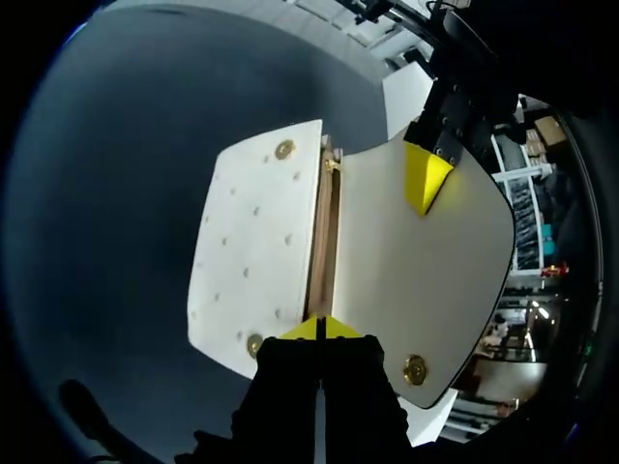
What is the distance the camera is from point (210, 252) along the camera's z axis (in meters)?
0.159

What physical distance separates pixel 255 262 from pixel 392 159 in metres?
0.123

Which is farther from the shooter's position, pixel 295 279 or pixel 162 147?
pixel 162 147

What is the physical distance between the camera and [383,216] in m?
0.138

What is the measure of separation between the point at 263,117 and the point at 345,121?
0.587 ft

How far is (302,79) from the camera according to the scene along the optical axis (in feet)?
0.995

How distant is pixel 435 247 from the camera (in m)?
0.101

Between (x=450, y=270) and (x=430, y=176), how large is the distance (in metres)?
0.051

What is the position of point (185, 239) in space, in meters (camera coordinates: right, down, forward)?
(-0.147, -0.001, 0.189)

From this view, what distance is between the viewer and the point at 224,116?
8.62 inches

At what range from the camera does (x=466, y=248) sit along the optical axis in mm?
83

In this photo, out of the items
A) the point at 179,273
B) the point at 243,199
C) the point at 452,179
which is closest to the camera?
the point at 452,179

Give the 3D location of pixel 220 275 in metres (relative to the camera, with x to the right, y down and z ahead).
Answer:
(-0.080, 0.029, 0.148)

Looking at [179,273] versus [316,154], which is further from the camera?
[179,273]

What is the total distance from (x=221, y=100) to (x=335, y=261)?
26.8 centimetres

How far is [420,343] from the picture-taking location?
0.094 meters

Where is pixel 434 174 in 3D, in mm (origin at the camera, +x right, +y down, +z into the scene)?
(62, -36, 95)

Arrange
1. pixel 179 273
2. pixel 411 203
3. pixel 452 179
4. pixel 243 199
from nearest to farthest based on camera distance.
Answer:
pixel 452 179, pixel 411 203, pixel 243 199, pixel 179 273

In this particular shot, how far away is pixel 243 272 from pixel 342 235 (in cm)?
8.1

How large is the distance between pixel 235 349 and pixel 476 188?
184 mm

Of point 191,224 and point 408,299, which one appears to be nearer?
point 408,299

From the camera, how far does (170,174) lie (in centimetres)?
17.9

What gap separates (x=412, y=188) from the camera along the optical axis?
4.36 inches
